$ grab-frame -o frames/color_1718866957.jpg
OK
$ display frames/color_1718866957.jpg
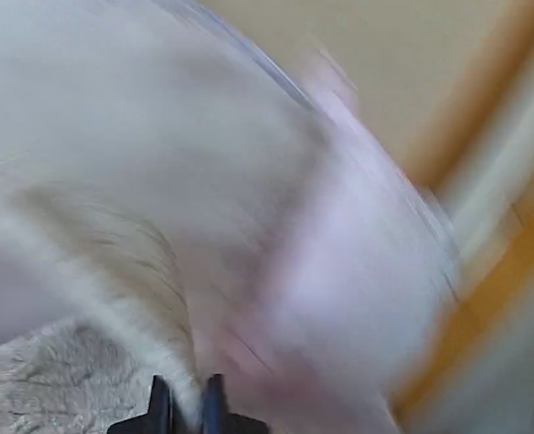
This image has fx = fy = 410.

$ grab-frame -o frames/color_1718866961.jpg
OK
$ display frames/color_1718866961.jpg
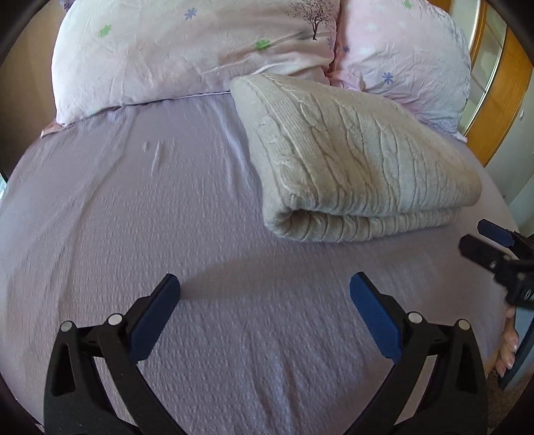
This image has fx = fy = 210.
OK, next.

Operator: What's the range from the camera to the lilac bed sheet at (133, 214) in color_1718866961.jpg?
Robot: It's about 131 mm away.
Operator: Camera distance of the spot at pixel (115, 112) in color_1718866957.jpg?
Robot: It's about 222 mm away.
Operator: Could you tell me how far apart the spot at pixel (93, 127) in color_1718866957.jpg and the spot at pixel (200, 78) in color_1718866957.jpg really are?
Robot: 75 mm
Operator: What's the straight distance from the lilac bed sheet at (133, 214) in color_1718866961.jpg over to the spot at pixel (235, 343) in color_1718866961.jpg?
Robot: Around 115 mm, point to point.
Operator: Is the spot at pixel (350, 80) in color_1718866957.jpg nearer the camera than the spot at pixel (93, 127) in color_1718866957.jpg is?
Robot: No.
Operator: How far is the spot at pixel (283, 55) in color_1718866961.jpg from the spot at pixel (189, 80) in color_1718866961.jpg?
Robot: Around 136 mm.
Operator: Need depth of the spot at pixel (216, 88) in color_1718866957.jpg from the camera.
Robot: Maybe 258 mm.
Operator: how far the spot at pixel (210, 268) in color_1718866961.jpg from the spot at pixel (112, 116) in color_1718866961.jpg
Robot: Around 285 mm, point to point.
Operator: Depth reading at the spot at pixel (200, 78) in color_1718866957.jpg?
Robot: It's 250 mm away.
